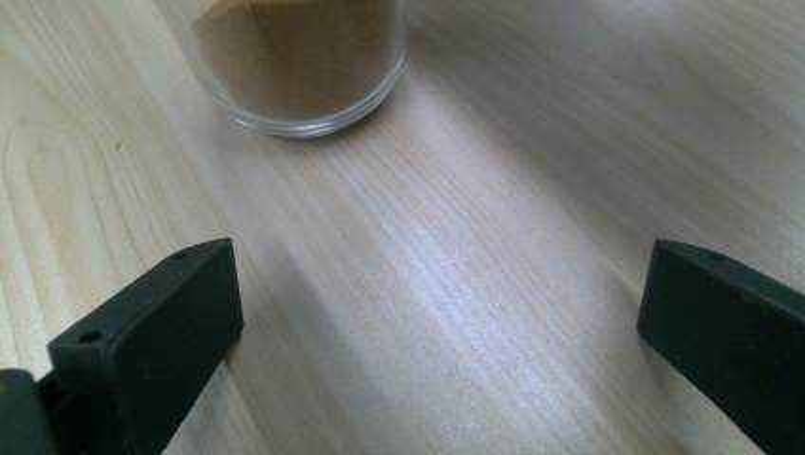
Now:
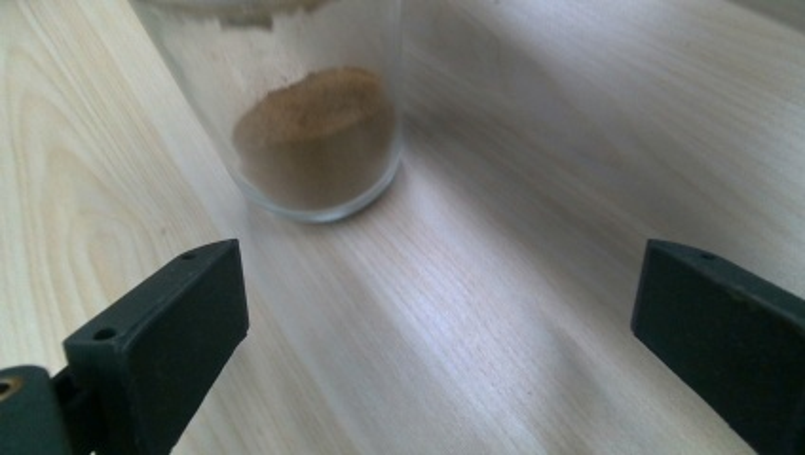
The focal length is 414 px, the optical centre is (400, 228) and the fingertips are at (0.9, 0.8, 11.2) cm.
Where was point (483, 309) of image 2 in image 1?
[494, 244]
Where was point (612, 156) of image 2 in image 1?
[650, 80]
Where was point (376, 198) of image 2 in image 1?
[370, 112]
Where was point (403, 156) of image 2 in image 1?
[404, 68]
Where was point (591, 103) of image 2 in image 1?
[627, 21]
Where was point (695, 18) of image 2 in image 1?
out of view
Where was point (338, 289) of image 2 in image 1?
[323, 215]
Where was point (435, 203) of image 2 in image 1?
[441, 124]
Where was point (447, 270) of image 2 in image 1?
[453, 199]
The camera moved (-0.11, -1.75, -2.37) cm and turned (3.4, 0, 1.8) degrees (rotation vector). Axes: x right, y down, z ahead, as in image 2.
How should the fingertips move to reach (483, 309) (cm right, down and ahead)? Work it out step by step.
Same point in image 1: (494, 244)
Lens distortion: small
Without the rotation = (494, 244) rotated by (-3.4, 0, -1.8) degrees = (495, 266)
Parallax in y = 266 - 309 = -43 px
Pixels from centre = 266 - 228 = 38 px
Depth = (focal length * move down - pixels from centre * move ahead) / parallax = (414 * (-1.75) - 38 * (-2.37)) / (-43) = (-724.5 - (-90.06)) / (-43) = -634.44 / (-43) = 14.8 cm
Right of the camera = (x - centre x) * depth / focal length = (483 - 400) * 14.8 / 414 = 3.0 cm
Down from the camera = (y - centre y) * depth / focal length = (309 - 228) * 14.8 / 414 = 2.9 cm
From the fingertips = (right, down, depth) - fingertips = (3.0, 2.9, 14.8) - (0.9, 0.8, 11.2) = (2.1, 2.1, 3.6) cm
Would the fingertips close on that exact spot? no
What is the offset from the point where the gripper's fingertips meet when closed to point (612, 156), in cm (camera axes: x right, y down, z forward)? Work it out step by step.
Same point in image 1: (650, 80)
Lens distortion: small
Without the rotation = (650, 80) rotated by (-3.4, 0, -1.8) degrees = (641, 100)
Parallax in y = 100 - 156 = -56 px
Pixels from centre = 100 - 228 = -128 px
Depth = (focal length * move down - pixels from centre * move ahead) / parallax = (414 * (-1.75) - (-128) * (-2.37)) / (-56) = (-724.5 - 303.36) / (-56) = -1027.86 / (-56) = 18.4 cm
Right of the camera = (x - centre x) * depth / focal length = (612 - 400) * 18.4 / 414 = 9.4 cm
Down from the camera = (y - centre y) * depth / focal length = (156 - 228) * 18.4 / 414 = -3.2 cm
From the fingertips = (right, down, depth) - fingertips = (9.4, -3.2, 18.4) - (0.9, 0.8, 11.2) = (8.5, -4.0, 7.2) cm
Would the fingertips close on that exact spot? no
